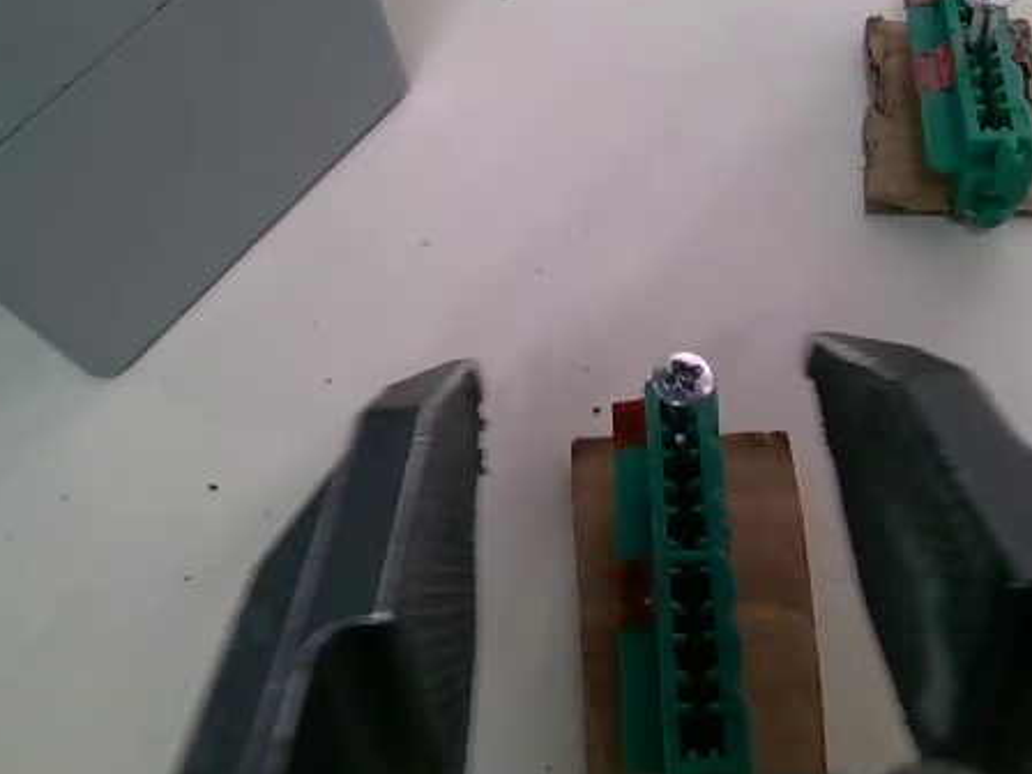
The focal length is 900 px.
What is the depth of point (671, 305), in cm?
12.2
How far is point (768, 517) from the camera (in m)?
0.100
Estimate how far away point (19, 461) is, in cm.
12.3
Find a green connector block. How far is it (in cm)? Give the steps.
Location: (980, 127)
Opposite edges: (920, 95), (1018, 71)
Span in pixels = sqrt((1018 - 920)**2 + (95 - 71)**2) = 101 px
True span ~ 1.3 cm
Depth = focal length * true span / span in pixels = 900 * 1.3 / 101 = 11.6 cm
